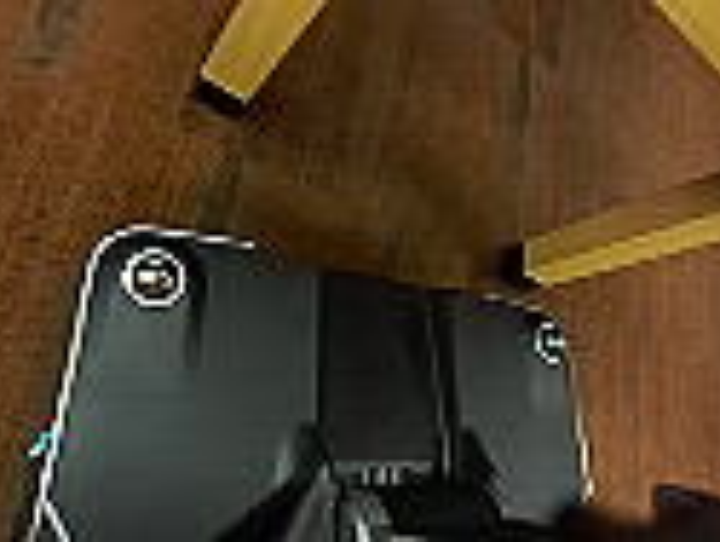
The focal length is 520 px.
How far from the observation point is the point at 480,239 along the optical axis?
112.5 cm

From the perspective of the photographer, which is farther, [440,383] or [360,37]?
[360,37]

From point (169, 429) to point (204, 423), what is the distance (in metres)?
0.03

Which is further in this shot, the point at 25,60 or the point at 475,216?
the point at 475,216

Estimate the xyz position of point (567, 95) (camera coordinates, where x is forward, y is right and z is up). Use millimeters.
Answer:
(1390, 569, 482)

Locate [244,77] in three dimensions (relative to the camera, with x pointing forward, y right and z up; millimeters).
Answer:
(787, -168, 285)

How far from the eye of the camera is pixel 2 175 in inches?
28.98

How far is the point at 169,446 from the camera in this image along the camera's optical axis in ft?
1.58

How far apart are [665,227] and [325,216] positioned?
1.874ft

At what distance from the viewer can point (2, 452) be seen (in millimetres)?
665

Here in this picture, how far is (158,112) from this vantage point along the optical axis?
84.1cm

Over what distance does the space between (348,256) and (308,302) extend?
1.305 feet

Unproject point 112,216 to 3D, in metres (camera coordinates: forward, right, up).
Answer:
(0.782, -0.353, 0.079)

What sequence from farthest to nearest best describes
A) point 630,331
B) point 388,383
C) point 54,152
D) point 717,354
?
point 717,354, point 630,331, point 54,152, point 388,383

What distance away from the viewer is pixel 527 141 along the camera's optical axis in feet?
4.16

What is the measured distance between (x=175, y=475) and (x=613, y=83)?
1.57 meters

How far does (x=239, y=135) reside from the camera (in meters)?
0.90

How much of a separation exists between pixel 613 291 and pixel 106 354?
1.25m

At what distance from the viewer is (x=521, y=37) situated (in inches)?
53.25

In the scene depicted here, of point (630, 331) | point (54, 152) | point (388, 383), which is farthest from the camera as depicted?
point (630, 331)

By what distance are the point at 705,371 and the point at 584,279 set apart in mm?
553

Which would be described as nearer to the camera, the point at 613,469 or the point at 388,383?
the point at 388,383

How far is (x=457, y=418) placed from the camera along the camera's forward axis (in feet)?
2.08
